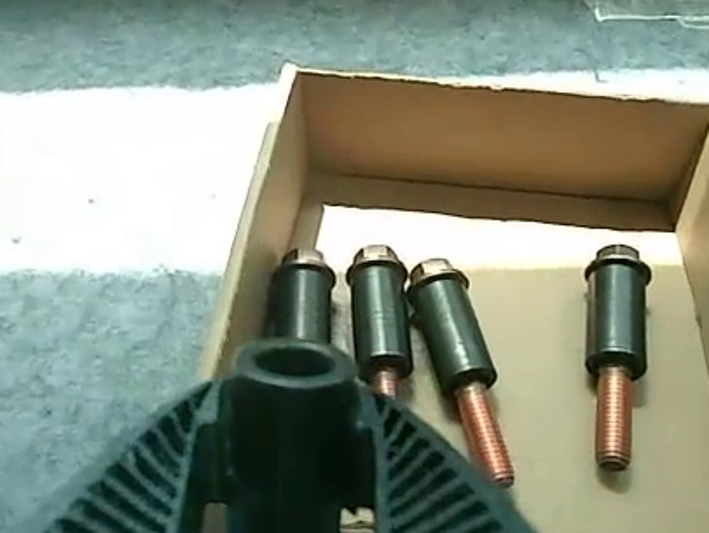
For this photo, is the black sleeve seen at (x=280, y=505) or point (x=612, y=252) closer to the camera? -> black sleeve seen at (x=280, y=505)
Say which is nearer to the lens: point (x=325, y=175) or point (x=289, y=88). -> point (x=289, y=88)
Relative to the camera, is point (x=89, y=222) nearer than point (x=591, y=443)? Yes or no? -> No.
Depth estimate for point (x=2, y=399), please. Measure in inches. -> 9.6
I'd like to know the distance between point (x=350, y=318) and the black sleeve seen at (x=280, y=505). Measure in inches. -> 6.0
